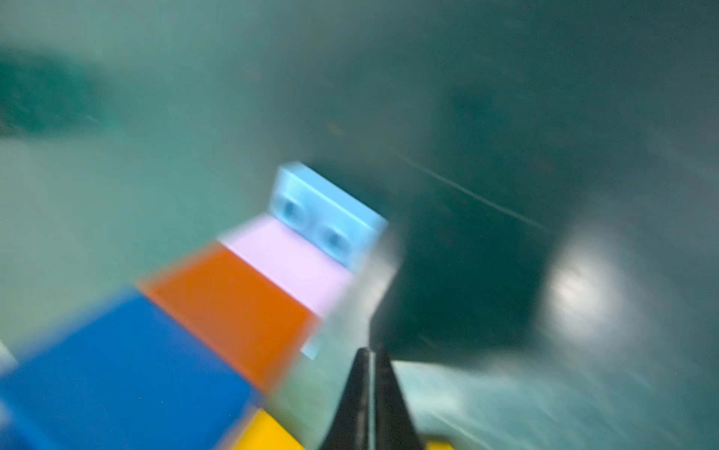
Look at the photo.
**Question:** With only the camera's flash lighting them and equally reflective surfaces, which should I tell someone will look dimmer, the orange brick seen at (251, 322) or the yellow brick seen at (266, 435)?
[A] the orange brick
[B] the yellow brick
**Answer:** B

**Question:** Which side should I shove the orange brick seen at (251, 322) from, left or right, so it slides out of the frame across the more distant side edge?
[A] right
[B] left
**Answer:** B

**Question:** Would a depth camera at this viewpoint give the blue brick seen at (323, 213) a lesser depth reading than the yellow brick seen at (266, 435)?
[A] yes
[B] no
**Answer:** A

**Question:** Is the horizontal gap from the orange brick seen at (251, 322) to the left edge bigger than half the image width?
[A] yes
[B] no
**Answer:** B

